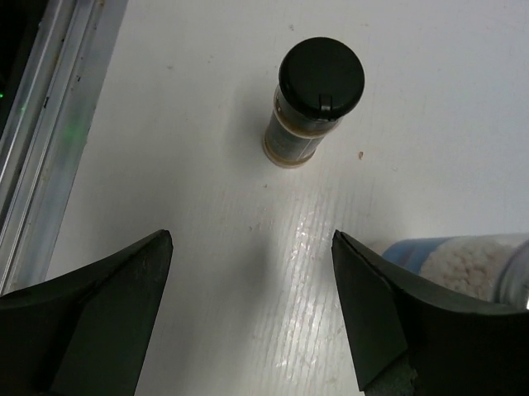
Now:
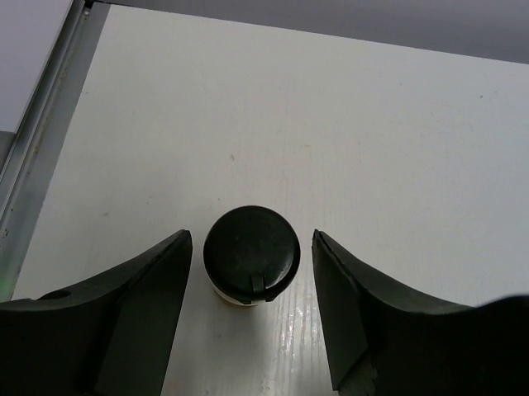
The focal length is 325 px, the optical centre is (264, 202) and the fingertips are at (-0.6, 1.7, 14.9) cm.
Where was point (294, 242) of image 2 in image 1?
[361, 75]
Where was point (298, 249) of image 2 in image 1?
[363, 83]
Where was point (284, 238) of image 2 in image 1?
[353, 69]
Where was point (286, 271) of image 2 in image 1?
[350, 97]
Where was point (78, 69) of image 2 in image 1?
out of view
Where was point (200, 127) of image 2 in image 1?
out of view
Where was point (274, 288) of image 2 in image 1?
[338, 110]
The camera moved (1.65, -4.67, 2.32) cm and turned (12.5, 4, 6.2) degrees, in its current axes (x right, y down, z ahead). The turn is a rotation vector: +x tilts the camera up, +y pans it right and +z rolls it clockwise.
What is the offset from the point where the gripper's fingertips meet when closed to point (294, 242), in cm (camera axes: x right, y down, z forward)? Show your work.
Same point in image 1: (361, 75)
Lens distortion: small
Corrected for the turn = (361, 75) rotated by (-12.5, -4, -6.2) degrees = (322, 145)
Shift in y = 145 - 242 = -97 px
Pixels from centre = 145 - 202 = -57 px
Depth = (focal length × move down - pixels from centre × move ahead) / shift = (325 × (-4.67) - (-57) × 2.32) / (-97) = (-1517.75 - (-132.24)) / (-97) = -1385.51 / (-97) = 14.3 cm
Right of the camera = (x - centre x) × depth / focal length = (294 - 264) × 14.3 / 325 = 1.3 cm
Down from the camera = (y - centre y) × depth / focal length = (242 - 202) × 14.3 / 325 = 1.8 cm
From the fingertips = (right, down, depth) - fingertips = (1.3, 1.8, 14.3) - (-0.6, 1.7, 14.9) = (1.9, 0.1, -0.6) cm
Would the fingertips close on that exact spot? yes
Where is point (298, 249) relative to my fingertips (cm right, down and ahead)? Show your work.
Same point in image 1: (363, 83)
Lens distortion: small
Corrected for the turn = (363, 83) rotated by (-12.5, -4, -6.2) degrees = (325, 152)
Shift in y = 152 - 249 = -97 px
Pixels from centre = 152 - 202 = -50 px
Depth = (focal length × move down - pixels from centre × move ahead) / shift = (325 × (-4.67) - (-50) × 2.32) / (-97) = (-1517.75 - (-116)) / (-97) = -1401.75 / (-97) = 14.5 cm
Right of the camera = (x - centre x) × depth / focal length = (298 - 264) × 14.5 / 325 = 1.5 cm
Down from the camera = (y - centre y) × depth / focal length = (249 - 202) × 14.5 / 325 = 2.1 cm
From the fingertips = (right, down, depth) - fingertips = (1.5, 2.1, 14.5) - (-0.6, 1.7, 14.9) = (2.1, 0.4, -0.4) cm
Would the fingertips close on that exact spot? maybe
